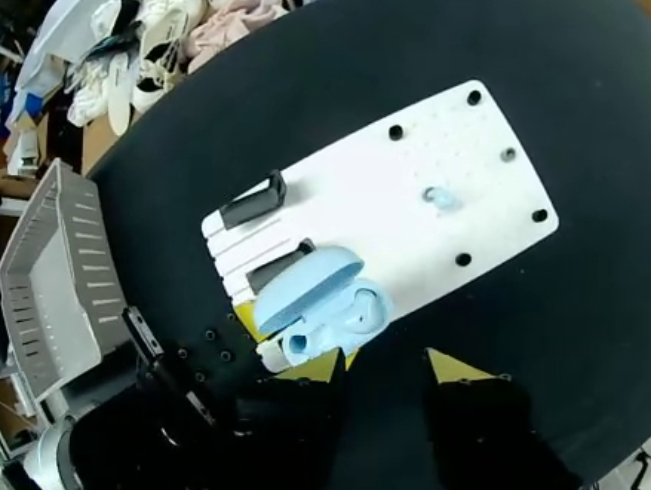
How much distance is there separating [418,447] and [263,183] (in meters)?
0.29

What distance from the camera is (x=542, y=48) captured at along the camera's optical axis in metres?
0.23

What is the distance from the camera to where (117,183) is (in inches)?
13.19

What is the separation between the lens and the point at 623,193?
0.21 metres

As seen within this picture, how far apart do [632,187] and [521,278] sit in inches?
6.83

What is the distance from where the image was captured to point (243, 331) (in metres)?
0.13

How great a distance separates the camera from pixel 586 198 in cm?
21.9

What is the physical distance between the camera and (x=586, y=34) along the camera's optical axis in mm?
209

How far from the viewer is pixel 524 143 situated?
0.23 m

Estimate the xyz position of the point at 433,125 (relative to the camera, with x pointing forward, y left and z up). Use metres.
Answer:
(0.245, -0.091, 0.104)

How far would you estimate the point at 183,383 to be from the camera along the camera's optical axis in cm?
13.9

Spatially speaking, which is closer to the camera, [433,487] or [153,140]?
[433,487]

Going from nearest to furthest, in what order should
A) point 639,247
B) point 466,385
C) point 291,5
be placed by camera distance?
point 466,385 < point 639,247 < point 291,5

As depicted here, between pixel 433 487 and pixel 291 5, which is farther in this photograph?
pixel 291 5

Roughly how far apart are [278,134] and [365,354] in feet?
0.71

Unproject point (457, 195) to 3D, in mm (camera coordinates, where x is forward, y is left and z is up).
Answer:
(241, -109, 41)

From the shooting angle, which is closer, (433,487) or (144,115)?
(433,487)

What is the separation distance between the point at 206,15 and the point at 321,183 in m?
0.69

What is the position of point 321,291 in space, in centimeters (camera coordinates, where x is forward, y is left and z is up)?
(11.6, 0.2, -1.7)

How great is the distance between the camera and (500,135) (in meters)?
0.23

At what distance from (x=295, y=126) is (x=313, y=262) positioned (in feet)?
0.68

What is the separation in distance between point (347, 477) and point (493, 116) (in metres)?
0.39

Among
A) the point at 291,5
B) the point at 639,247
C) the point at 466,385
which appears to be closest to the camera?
the point at 466,385
